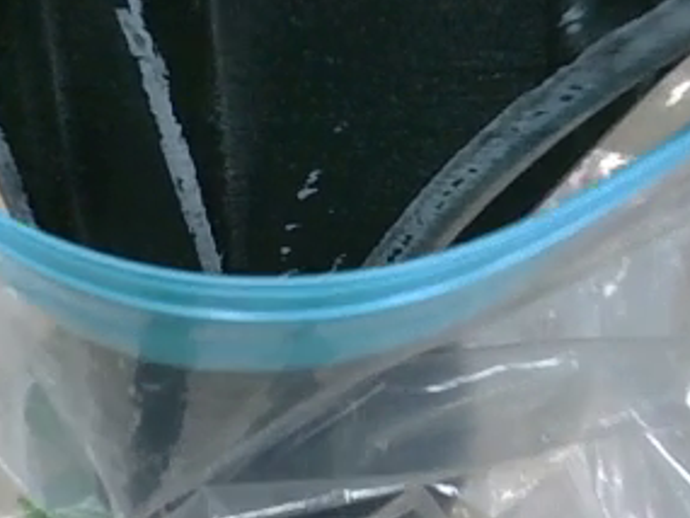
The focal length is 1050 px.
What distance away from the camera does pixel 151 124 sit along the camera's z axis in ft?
0.320

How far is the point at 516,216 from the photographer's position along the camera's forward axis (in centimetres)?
10.6

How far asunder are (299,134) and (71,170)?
0.082 ft

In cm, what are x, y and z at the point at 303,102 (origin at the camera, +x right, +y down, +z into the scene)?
(-0.4, -1.3, 9.2)

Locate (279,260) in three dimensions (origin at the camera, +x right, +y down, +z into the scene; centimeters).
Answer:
(-0.7, 0.0, 10.1)

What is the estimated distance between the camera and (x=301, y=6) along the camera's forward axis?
0.087 metres

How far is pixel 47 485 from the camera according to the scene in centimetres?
18.5

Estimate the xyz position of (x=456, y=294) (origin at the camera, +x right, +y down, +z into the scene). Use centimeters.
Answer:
(1.0, 0.3, 10.1)

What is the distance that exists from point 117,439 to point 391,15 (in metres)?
0.065

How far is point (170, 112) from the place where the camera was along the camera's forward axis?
96 millimetres

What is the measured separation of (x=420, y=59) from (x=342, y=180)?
0.51 inches

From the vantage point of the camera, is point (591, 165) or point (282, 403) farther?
point (591, 165)

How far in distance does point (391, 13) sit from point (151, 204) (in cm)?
3.1

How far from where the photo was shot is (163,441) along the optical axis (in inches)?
4.87

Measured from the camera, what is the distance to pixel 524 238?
0.103 meters

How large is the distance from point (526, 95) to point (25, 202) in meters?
0.052

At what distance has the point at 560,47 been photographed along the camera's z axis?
0.082 metres

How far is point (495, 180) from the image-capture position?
0.294ft

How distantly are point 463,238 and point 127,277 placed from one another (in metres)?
0.032
